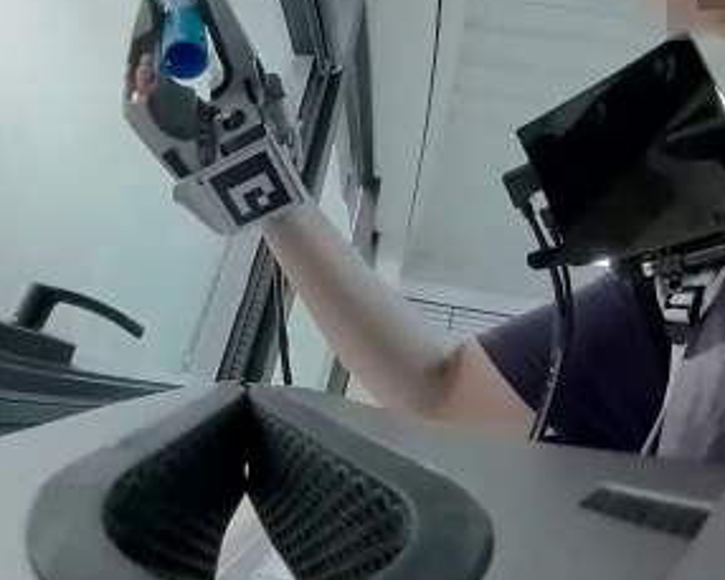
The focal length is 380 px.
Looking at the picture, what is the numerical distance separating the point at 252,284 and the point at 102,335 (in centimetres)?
30.6

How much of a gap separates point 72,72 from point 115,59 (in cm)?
6.2

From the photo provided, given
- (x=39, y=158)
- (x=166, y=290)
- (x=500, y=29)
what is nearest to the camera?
(x=39, y=158)

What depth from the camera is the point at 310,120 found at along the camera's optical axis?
752mm

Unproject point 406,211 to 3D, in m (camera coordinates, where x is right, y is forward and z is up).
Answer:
(0.359, 3.037, 0.603)

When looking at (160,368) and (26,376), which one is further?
(160,368)

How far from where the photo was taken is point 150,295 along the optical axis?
0.453 m

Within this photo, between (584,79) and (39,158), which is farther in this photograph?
(584,79)

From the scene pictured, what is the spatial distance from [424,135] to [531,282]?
2858 mm

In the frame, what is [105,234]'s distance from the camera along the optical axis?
1.108 ft

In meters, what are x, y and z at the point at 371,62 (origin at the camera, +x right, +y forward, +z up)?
(0.091, 1.612, 1.045)

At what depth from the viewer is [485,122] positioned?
7.467 ft

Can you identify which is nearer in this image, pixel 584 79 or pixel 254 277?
pixel 254 277

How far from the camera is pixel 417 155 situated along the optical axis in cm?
233.8

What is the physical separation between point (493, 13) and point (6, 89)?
199.9 cm

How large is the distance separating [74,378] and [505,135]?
2612mm

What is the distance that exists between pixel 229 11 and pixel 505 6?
1.849m

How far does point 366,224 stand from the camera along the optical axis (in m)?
2.590

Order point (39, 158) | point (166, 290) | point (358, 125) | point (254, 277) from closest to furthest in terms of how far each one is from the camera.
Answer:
point (39, 158) < point (166, 290) < point (254, 277) < point (358, 125)

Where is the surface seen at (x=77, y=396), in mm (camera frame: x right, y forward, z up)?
(-235, 274, -106)

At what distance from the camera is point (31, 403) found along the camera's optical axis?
0.211 meters

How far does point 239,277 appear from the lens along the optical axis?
2.121 feet

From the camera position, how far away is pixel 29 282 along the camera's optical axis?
0.248 meters
